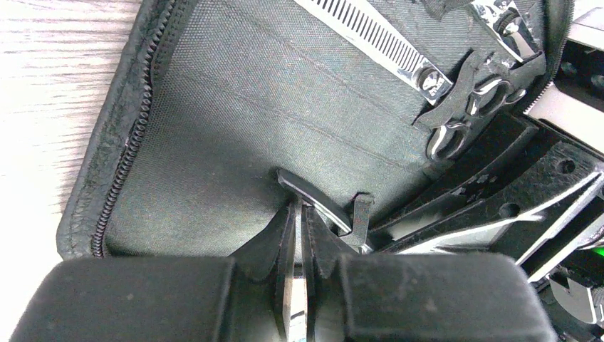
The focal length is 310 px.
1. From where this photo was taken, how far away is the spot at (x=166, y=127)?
Approximately 9.6 cm.
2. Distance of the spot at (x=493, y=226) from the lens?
16.2 cm, roughly.
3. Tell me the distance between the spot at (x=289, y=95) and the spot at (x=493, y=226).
Somewhere around 13.1 cm.
